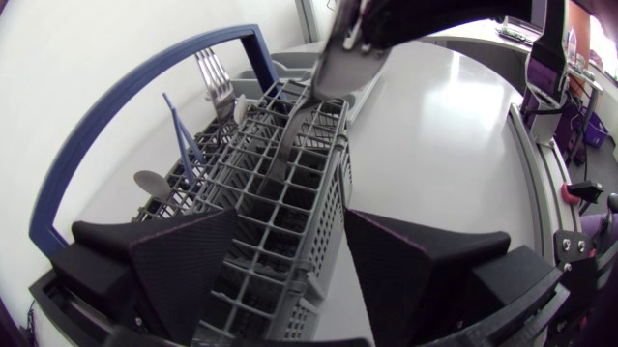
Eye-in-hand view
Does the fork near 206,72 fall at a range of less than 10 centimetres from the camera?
No
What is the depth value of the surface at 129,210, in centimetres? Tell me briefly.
Along the camera's viewing axis, the surface at 129,210 is 32.7 centimetres out.
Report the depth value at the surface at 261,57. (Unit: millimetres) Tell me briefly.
The camera is separated from the surface at 261,57 by 189 millimetres.
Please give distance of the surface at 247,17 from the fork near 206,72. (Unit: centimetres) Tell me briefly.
The surface at 247,17 and the fork near 206,72 are 86.0 centimetres apart.
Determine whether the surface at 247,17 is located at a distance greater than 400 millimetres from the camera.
Yes
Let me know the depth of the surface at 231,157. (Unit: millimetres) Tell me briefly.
From the lens, the surface at 231,157 is about 162 millimetres away.
